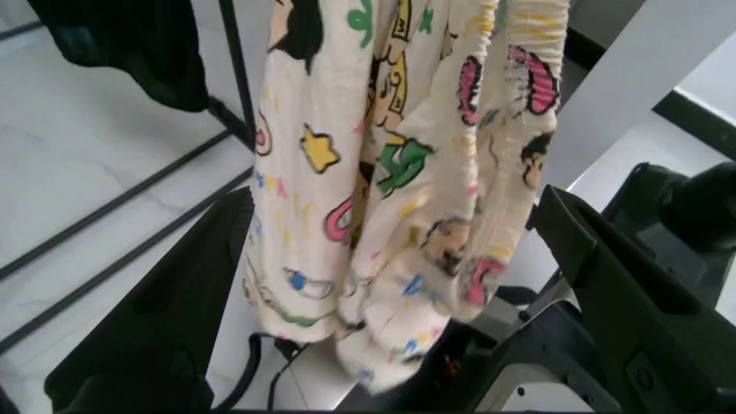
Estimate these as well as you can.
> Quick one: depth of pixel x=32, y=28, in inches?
42.8
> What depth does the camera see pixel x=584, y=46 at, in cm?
132.6
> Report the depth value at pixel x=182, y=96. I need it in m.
0.665
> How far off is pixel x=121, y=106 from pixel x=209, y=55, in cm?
30.1
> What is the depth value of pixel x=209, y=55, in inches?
45.5
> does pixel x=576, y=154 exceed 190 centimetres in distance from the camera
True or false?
False
